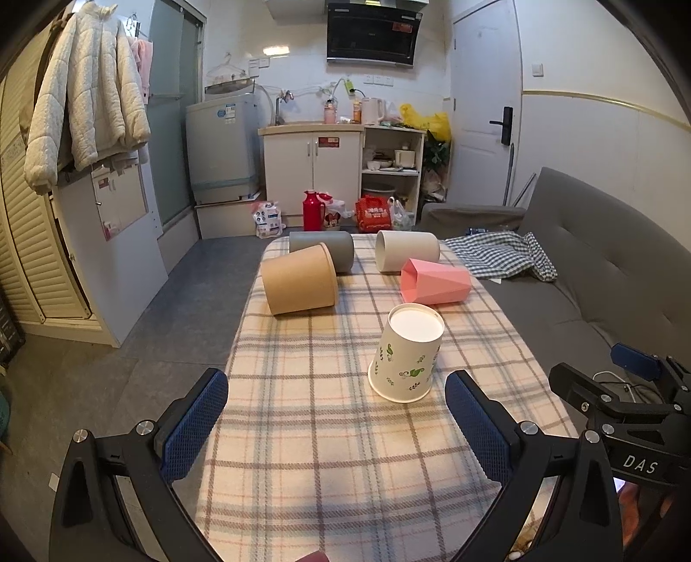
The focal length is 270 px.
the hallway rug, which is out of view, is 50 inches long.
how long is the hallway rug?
the hallway rug is 50 inches long.
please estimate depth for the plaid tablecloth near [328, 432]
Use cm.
The depth is 22.4 cm.
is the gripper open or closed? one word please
open
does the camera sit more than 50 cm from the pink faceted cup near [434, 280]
No.
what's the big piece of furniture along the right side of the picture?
a grey sofa
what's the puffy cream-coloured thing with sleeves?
it's a padded jacket hanging up.
